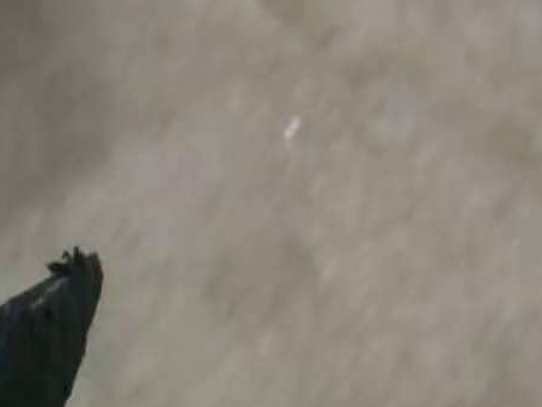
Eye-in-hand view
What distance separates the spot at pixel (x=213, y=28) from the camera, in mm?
561 mm
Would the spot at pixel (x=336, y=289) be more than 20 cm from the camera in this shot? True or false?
True
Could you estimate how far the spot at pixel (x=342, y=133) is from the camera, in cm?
49.5 cm
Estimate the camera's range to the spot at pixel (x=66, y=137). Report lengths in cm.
45.4 cm
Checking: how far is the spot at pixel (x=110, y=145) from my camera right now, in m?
0.455 m
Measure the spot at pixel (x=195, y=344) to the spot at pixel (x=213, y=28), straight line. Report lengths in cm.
27.4 cm
